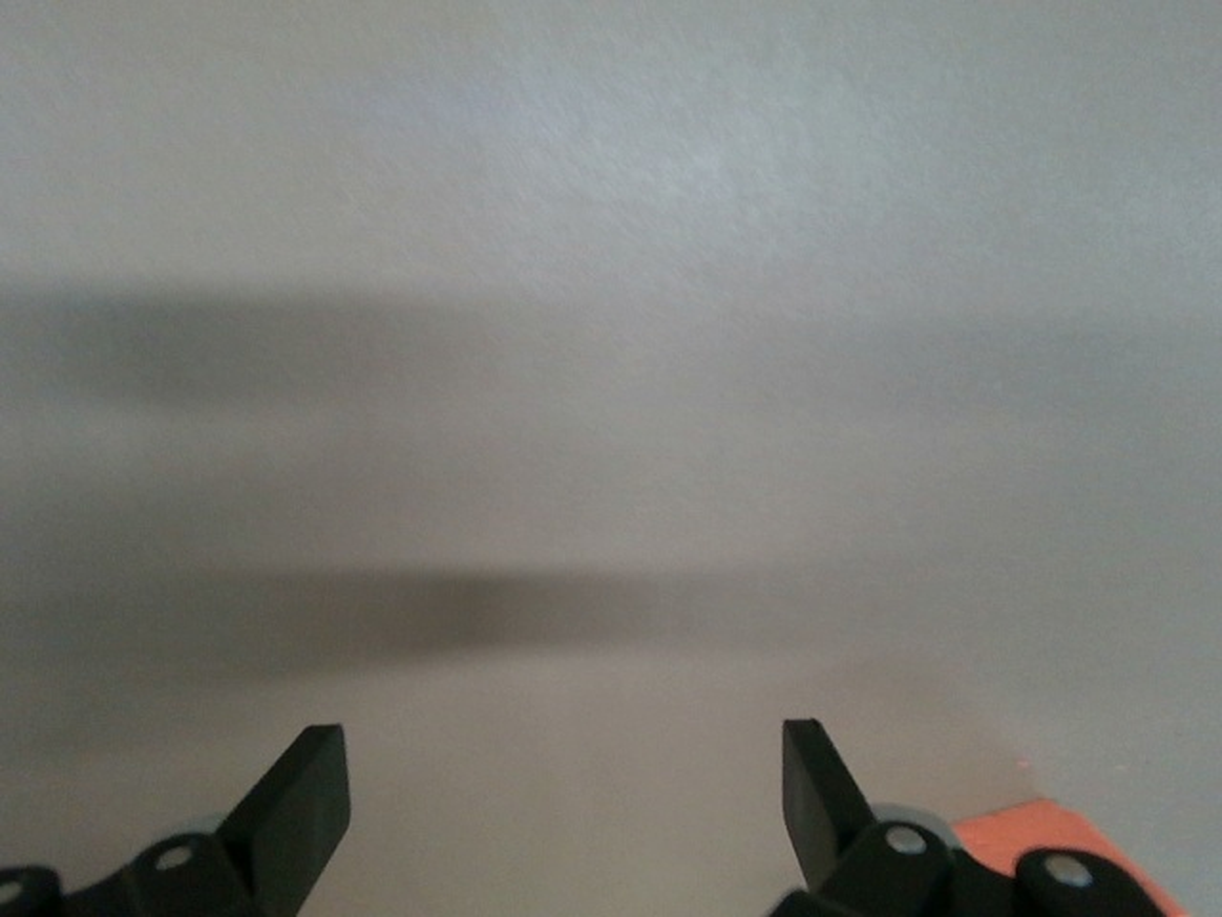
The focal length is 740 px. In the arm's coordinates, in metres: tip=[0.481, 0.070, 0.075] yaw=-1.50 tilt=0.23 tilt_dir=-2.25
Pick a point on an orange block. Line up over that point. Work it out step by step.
Orange block: pixel (1003, 835)
Spot straight below the gripper: (536, 581)
Offset right in the image ≈ 0.185 m
Offset up in the image ≈ -0.130 m
Image right, in the arm's axes = (cos(yaw), sin(yaw)) = (cos(-1.50), sin(-1.50)) = (0.071, -0.997)
Image up, in the arm's axes = (-sin(yaw), cos(yaw)) = (0.997, 0.071)
Move = offset right * image right + offset up * image up = 0.185 * (0.071, -0.997) + (-0.130) * (0.997, 0.071) = (-0.116, -0.194) m
New position = tip + move = (0.481, 0.070) + (-0.116, -0.194) = (0.365, -0.124) m
Distance to move = sqrt((-0.116)^2 + (-0.194)^2) = 0.226 m
Lined up to begin with (within 0.02 m)? 0.226 >= 0.02, so no
